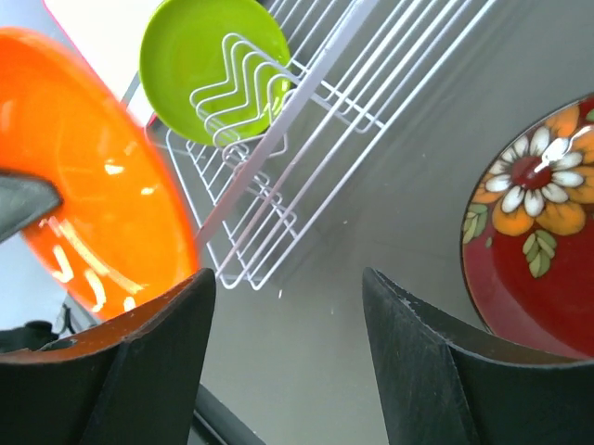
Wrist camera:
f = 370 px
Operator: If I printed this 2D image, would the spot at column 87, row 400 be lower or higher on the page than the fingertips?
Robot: In the 2D image, the spot at column 87, row 400 appears lower than the fingertips.
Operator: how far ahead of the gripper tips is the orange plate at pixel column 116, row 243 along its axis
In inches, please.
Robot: Looks like 1.3 inches.
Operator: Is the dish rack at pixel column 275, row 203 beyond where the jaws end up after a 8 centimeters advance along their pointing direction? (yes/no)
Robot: Yes.
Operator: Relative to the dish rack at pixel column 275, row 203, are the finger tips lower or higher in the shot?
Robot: The finger tips are lower in the shot.
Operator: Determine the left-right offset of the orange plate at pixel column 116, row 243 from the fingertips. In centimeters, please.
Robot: 8.9 centimeters to the left, more or less.
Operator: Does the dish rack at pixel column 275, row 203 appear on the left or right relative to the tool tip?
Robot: left
